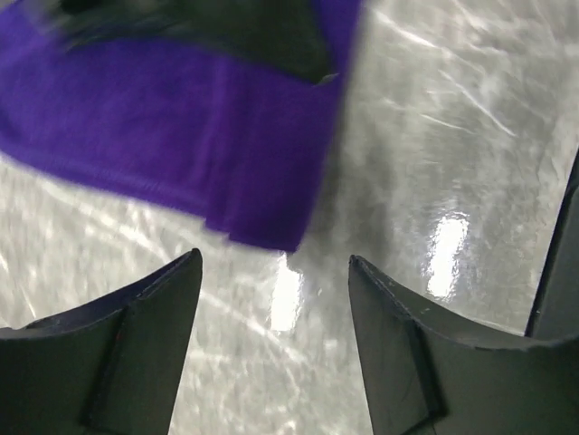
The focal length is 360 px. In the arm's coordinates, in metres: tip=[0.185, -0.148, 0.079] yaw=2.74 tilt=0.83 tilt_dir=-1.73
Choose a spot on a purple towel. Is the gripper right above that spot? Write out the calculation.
Purple towel: pixel (194, 130)
Going straight down, the gripper lands at: (309, 239)
Gap right in the picture ≈ -0.073 m
Gap up in the picture ≈ 0.067 m
Picture right, in the arm's axes = (cos(yaw), sin(yaw)) = (cos(2.74), sin(2.74)) = (-0.920, 0.391)
Picture up, in the arm's axes = (-sin(yaw), cos(yaw)) = (-0.391, -0.920)
Move = gap right · picture right + gap up · picture up = -0.073 · (-0.920, 0.391) + 0.067 · (-0.391, -0.920) = (0.041, -0.090) m
Target = tip + move = (0.185, -0.148) + (0.041, -0.090) = (0.226, -0.238) m
Length of the move = √(0.041² + (-0.090)²) = 0.099 m
Lined up (within 0.02 m)? 0.099 ≥ 0.02, so no
